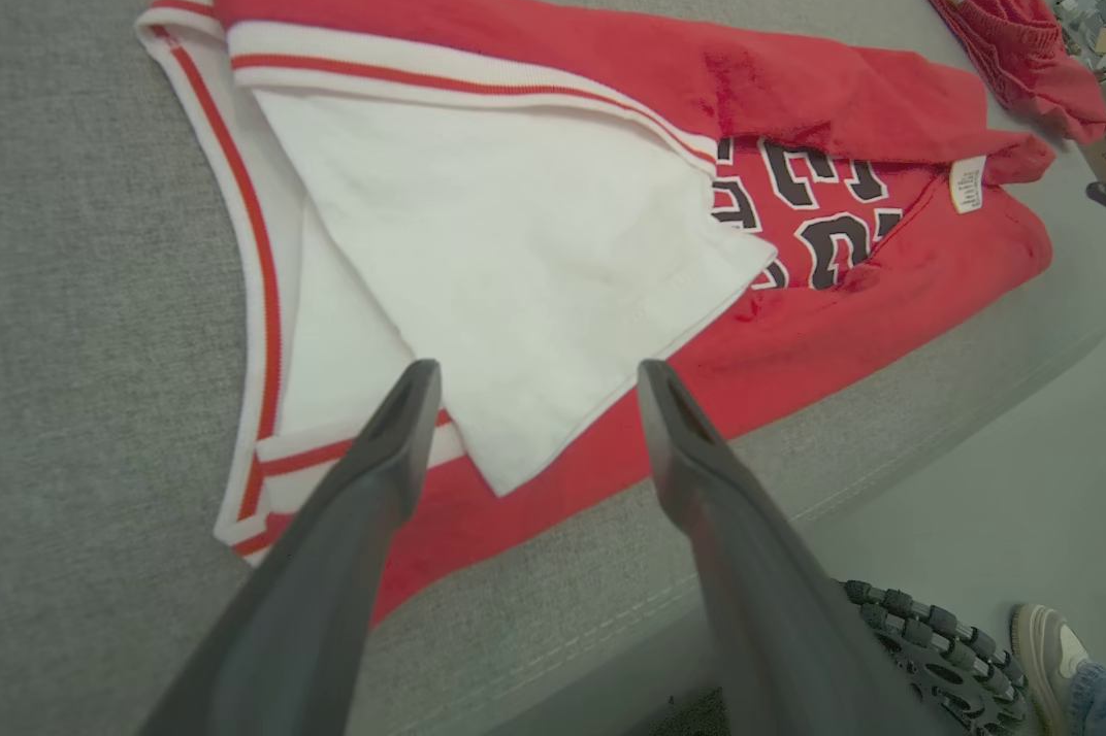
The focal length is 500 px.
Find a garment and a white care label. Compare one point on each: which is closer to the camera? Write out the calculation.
Garment: at (817, 129), depth ≈ 22.1 cm
White care label: at (968, 170), depth ≈ 27.3 cm
Depths: 22.1 < 27.3
Answer: garment
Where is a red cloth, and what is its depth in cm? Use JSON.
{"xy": [1005, 28], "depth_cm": 36.0}
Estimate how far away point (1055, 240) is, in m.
0.346
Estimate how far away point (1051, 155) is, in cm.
28.2
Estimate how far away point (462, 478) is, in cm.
12.7
